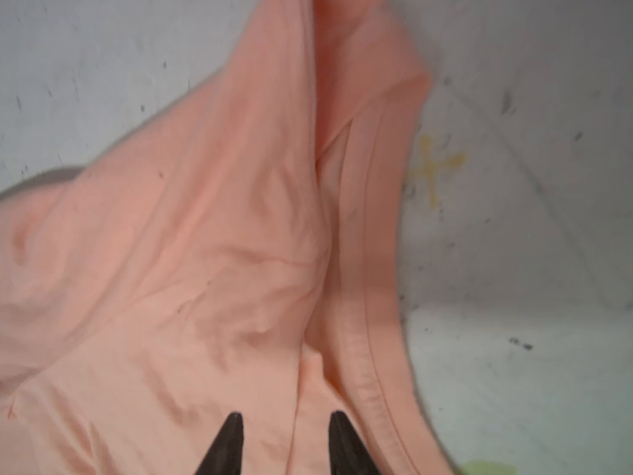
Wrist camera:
(1) How far should you strafe to line up with the cloth at [165, 292]? Use mm.
Solution: Left: 59 millimeters
(2) gripper pushed 95 millimeters where it points... still short of the cloth at [165, 292]? Yes or no?
Solution: No
